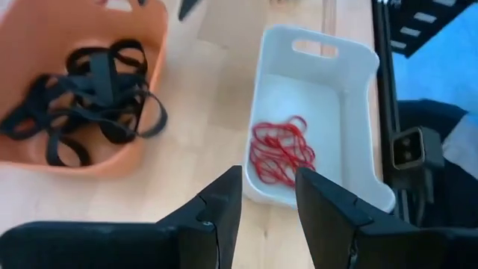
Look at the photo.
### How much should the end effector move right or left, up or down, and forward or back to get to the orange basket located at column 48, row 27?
Left by 22.6 cm, up by 7.9 cm, forward by 19.6 cm.

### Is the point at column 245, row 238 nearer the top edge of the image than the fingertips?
No.

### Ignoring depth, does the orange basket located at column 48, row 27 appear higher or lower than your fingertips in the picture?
Higher.

